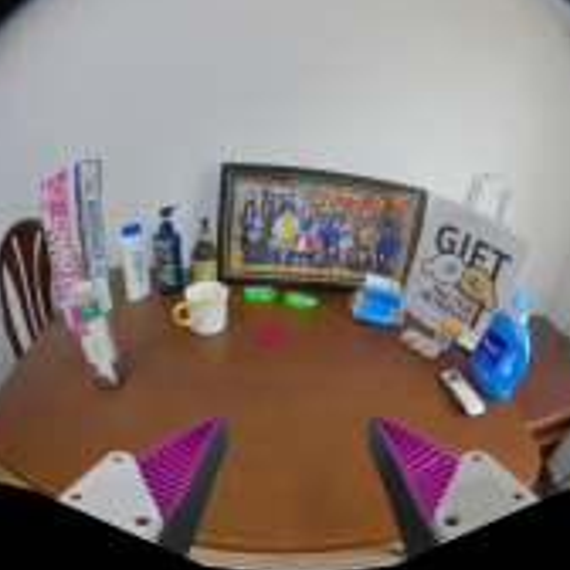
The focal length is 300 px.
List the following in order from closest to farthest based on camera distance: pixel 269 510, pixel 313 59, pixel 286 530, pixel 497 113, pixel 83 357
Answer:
pixel 286 530
pixel 269 510
pixel 83 357
pixel 313 59
pixel 497 113

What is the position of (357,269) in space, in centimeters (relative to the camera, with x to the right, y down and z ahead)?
(21.6, -4.8, 86.7)

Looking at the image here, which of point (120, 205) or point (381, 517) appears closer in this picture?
point (381, 517)

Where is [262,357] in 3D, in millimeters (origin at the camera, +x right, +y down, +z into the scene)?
(-46, 149, 596)

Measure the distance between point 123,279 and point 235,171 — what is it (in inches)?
18.62

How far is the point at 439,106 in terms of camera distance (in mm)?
725

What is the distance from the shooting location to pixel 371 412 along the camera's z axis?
485 mm

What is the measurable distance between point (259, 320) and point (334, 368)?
224 mm

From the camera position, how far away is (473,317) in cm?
63.6

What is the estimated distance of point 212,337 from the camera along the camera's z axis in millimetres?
638

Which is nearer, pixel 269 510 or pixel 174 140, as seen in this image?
pixel 269 510

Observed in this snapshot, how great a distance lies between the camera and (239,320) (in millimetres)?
706

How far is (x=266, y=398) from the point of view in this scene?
1.635 ft

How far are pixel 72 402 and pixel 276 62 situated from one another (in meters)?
0.961

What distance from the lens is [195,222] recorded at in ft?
2.834

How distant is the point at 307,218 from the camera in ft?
2.680

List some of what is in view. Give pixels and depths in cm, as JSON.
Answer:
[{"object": "small white mug", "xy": [205, 307], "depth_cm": 59.8}, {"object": "white bottle", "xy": [134, 262], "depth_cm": 69.3}, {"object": "pale cap", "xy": [520, 303], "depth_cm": 46.6}, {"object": "round brown wooden table", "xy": [276, 405], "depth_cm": 48.6}, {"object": "dark-framed group photograph", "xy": [320, 225], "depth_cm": 82.4}]

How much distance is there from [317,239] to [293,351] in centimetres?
35.3
